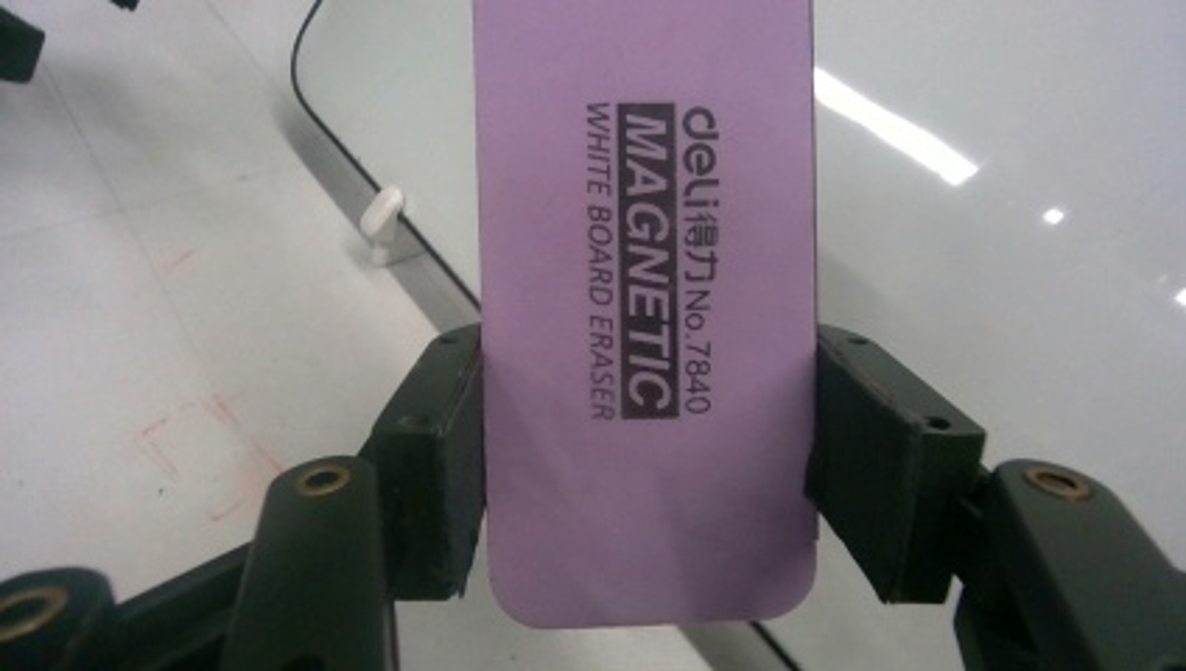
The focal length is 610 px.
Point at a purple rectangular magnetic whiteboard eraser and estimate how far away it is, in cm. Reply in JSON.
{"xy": [647, 166], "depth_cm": 8.6}
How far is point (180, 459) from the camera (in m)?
0.196
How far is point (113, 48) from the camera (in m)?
0.327
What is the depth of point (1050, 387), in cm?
14.1
